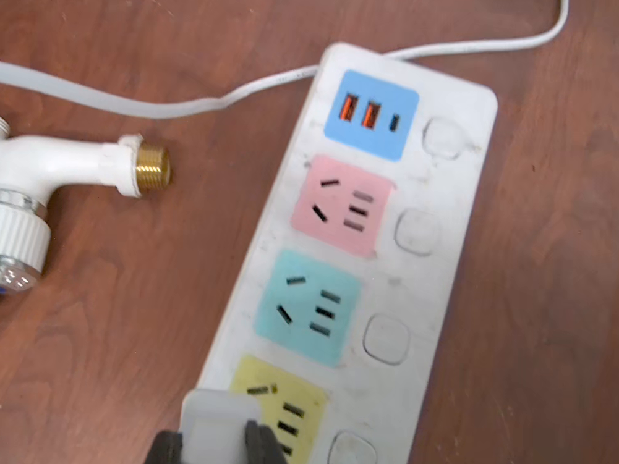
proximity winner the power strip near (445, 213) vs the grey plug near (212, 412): The grey plug.
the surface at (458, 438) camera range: 18.9 cm.
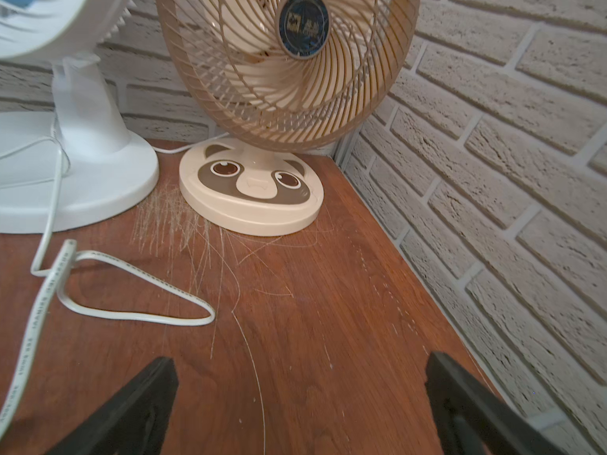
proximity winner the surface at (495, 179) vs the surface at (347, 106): The surface at (347, 106).
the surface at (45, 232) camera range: 23.8 cm.
